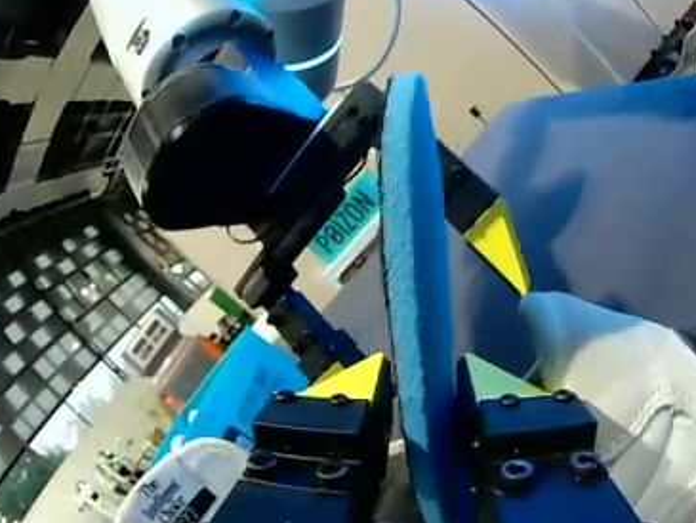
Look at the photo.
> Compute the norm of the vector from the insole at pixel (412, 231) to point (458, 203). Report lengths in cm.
Approx. 8.0 centimeters
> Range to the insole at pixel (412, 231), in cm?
Approx. 8.2 centimeters
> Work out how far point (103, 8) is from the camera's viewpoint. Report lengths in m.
Approx. 0.211 meters
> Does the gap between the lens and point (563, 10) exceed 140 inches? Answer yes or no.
No
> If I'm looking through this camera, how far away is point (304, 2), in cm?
Approx. 26.5 centimeters
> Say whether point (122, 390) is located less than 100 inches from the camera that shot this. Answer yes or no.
No
